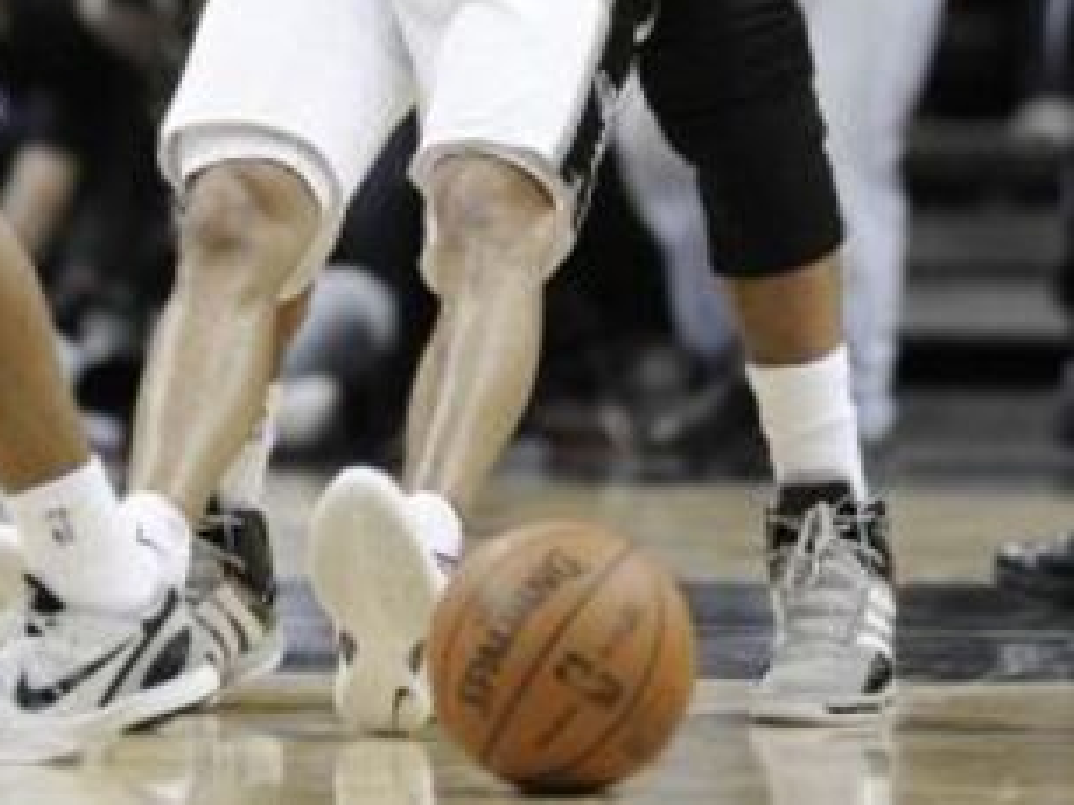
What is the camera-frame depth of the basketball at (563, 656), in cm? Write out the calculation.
Edge pixels: (562, 519), (562, 795)
Physical size across the view ≈ 27.2 cm
Apparent size = 795 - 519 = 276 px
Focal length ≈ 10270 px
Depth = focal length × physical size / apparent size = 10270 × 27.2 / 276 = 1012.1 cm
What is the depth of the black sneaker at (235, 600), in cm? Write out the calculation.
Edge pixels: (220, 505), (236, 690)
Physical size across the view ≈ 21.5 cm
Apparent size = √((236 - 220)² + (690 - 505)²) = 186 px
Depth = focal length × physical size / apparent size = 10270 × 21.5 / 186 = 1187.1 cm
